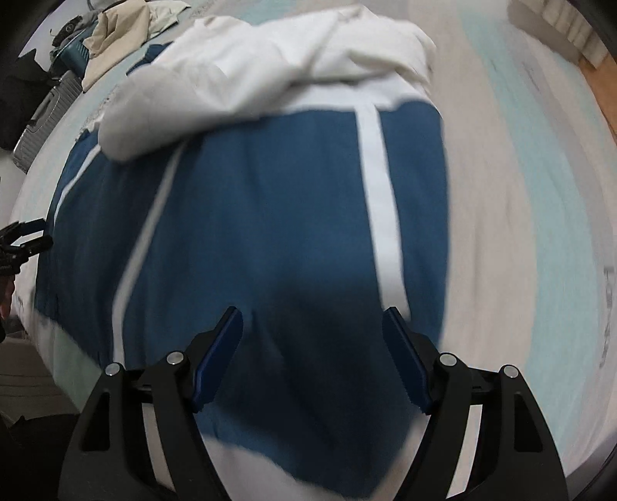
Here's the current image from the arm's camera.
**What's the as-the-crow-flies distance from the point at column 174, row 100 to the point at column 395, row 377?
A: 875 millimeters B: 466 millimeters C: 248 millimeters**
C: 248 millimeters

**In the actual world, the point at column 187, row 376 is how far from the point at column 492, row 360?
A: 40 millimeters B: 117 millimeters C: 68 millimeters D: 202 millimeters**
D: 202 millimeters

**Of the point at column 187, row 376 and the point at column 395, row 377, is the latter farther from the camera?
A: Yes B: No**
A: Yes

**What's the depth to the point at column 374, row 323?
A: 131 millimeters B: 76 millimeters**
A: 131 millimeters

